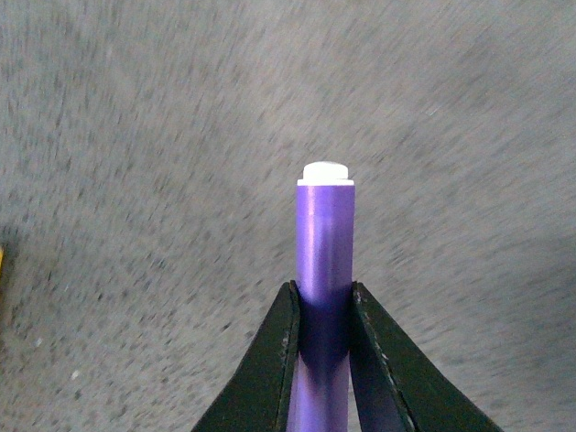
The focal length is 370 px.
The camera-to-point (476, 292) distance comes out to 171 mm.
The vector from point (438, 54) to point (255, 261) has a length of 155 mm.
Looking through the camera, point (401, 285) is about 170 mm away.
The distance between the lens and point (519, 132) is 197 mm.
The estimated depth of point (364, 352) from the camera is 78 mm.
